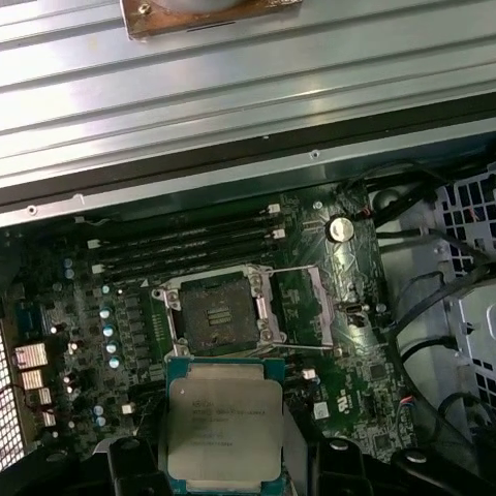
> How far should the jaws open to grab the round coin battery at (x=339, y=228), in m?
0.024 metres
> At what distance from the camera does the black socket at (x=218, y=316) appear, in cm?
34.2 centimetres
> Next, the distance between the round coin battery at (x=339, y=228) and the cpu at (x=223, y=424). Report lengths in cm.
23.2 centimetres
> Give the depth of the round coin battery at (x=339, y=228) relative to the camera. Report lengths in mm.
341 millimetres
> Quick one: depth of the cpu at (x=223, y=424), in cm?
15.3 centimetres
